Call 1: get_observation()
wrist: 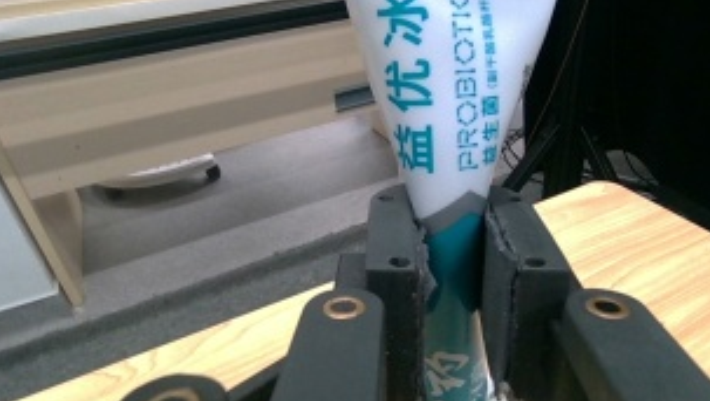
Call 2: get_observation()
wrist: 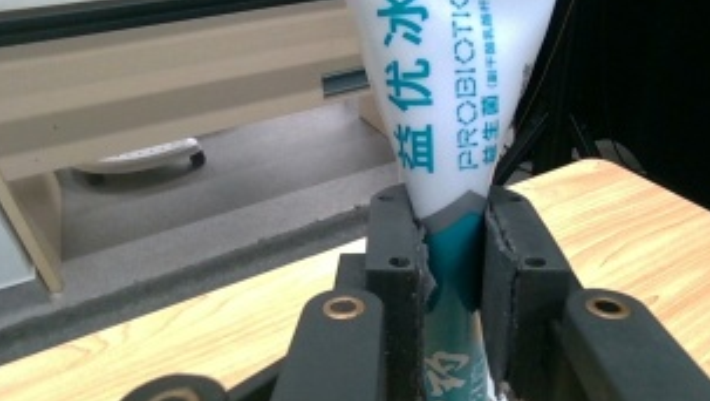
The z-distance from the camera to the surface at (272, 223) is 1575 mm.
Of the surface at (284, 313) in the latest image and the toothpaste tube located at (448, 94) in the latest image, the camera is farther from the surface at (284, 313) in the latest image.
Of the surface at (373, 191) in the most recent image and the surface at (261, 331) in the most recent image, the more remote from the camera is the surface at (373, 191) in the most recent image.
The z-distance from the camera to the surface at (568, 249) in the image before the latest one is 456 mm.
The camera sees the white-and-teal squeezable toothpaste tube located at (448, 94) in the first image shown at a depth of 81 mm.
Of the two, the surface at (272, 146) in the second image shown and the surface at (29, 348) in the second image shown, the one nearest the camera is the surface at (29, 348) in the second image shown.
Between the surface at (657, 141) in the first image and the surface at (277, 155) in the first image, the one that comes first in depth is the surface at (657, 141) in the first image.
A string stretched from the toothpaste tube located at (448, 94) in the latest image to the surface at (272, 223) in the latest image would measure 1519 mm.
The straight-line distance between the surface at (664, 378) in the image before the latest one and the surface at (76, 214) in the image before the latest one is 1917 mm.
